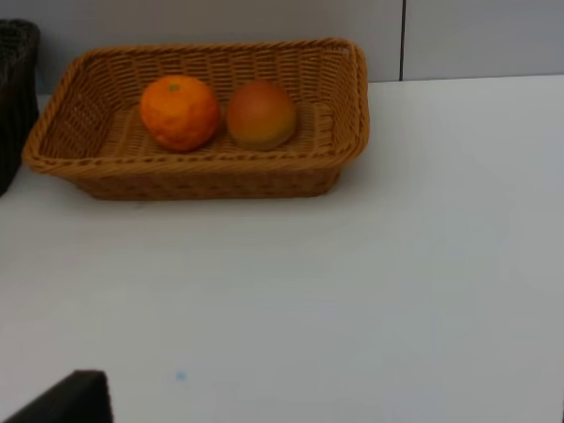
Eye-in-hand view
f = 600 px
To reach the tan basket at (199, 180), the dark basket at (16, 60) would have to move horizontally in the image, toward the right.
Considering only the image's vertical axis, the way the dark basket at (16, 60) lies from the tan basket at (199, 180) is up.
